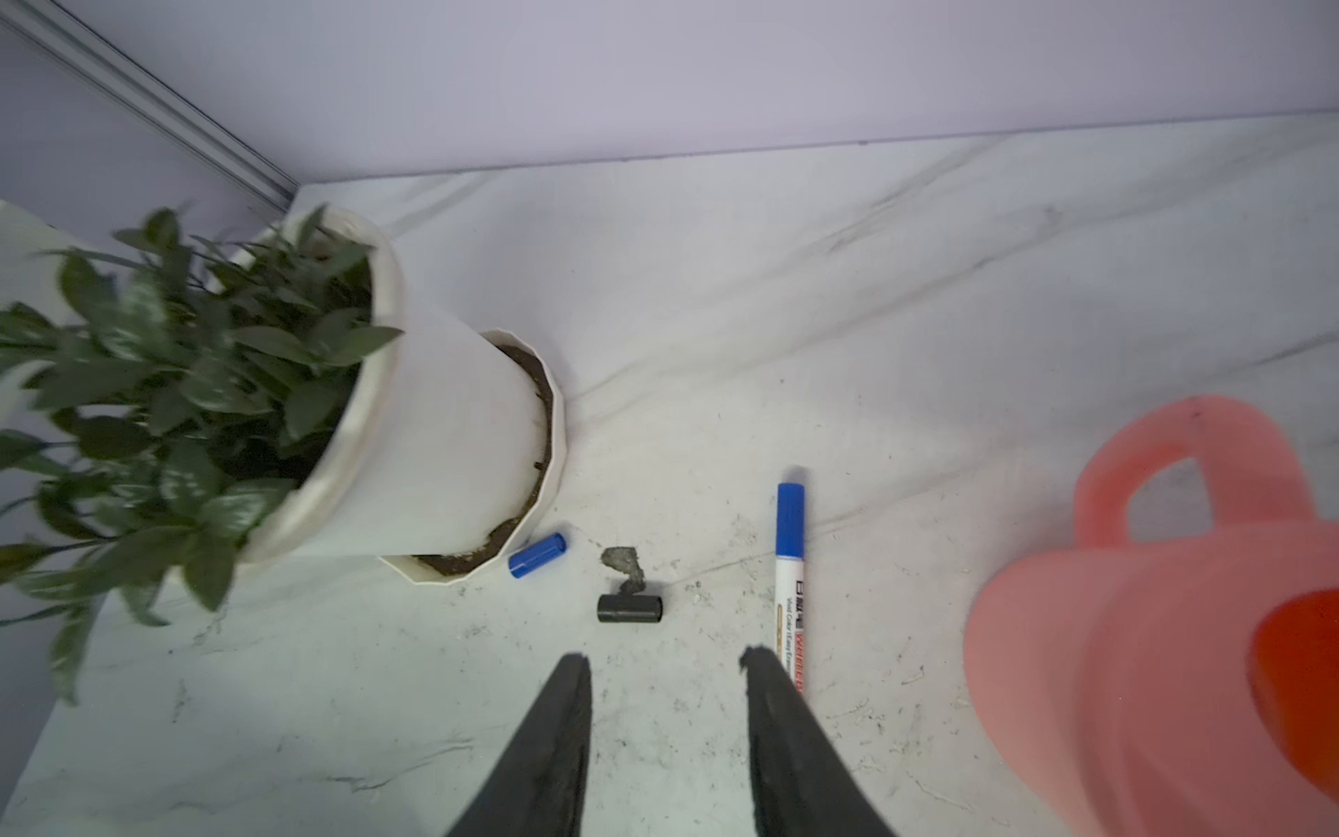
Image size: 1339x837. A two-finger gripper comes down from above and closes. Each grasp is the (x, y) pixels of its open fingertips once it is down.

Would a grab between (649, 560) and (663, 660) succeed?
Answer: Yes

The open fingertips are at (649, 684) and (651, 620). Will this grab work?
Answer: No

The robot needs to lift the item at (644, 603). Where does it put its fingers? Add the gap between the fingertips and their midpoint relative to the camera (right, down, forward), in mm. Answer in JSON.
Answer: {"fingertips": [[577, 605], [697, 610]], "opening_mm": 73, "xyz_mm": [-15, 104, 258]}

